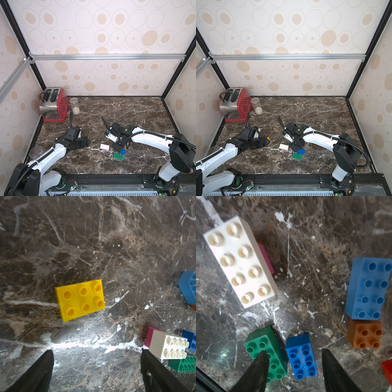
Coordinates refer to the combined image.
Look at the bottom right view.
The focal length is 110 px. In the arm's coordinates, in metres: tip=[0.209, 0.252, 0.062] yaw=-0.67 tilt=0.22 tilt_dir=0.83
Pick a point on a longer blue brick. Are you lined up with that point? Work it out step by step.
Longer blue brick: pixel (367, 287)
Where the gripper would land: (294, 323)
Gap right in the picture ≈ 0.074 m
Gap up in the picture ≈ 0.051 m
Picture right, in the arm's axes = (cos(yaw), sin(yaw)) = (cos(-0.67), sin(-0.67)) = (0.784, -0.621)
Picture up, in the arm's axes = (-sin(yaw), cos(yaw)) = (0.621, 0.784)
Move = gap right * picture right + gap up * picture up = 0.074 * (0.784, -0.621) + 0.051 * (0.621, 0.784) = (0.090, -0.006) m
Target = tip + move = (0.209, 0.252) + (0.090, -0.006) = (0.299, 0.246) m
Distance to move = sqrt(0.090^2 + (-0.006)^2) = 0.090 m
Lined up (within 0.02 m)? 0.090 >= 0.02, so no
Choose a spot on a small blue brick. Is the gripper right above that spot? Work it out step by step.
Small blue brick: pixel (301, 357)
Where the gripper would land: (294, 323)
Gap right in the picture ≈ 0.009 m
Gap up in the picture ≈ -0.034 m
Picture right, in the arm's axes = (cos(yaw), sin(yaw)) = (cos(-0.67), sin(-0.67)) = (0.784, -0.621)
Picture up, in the arm's axes = (-sin(yaw), cos(yaw)) = (0.621, 0.784)
Move = gap right * picture right + gap up * picture up = 0.009 * (0.784, -0.621) + (-0.034) * (0.621, 0.784) = (-0.014, -0.032) m
Target = tip + move = (0.209, 0.252) + (-0.014, -0.032) = (0.195, 0.220) m
Distance to move = sqrt((-0.014)^2 + (-0.032)^2) = 0.035 m
Lined up (within 0.02 m)? 0.035 >= 0.02, so no
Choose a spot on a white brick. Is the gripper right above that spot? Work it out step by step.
White brick: pixel (240, 262)
Where the gripper would land: (294, 323)
Gap right in the picture ≈ -0.045 m
Gap up in the picture ≈ 0.073 m
Picture right, in the arm's axes = (cos(yaw), sin(yaw)) = (cos(-0.67), sin(-0.67)) = (0.784, -0.621)
Picture up, in the arm's axes = (-sin(yaw), cos(yaw)) = (0.621, 0.784)
Move = gap right * picture right + gap up * picture up = -0.045 * (0.784, -0.621) + 0.073 * (0.621, 0.784) = (0.010, 0.085) m
Target = tip + move = (0.209, 0.252) + (0.010, 0.085) = (0.219, 0.337) m
Distance to move = sqrt(0.010^2 + 0.085^2) = 0.086 m
Lined up (within 0.02 m)? 0.086 >= 0.02, so no
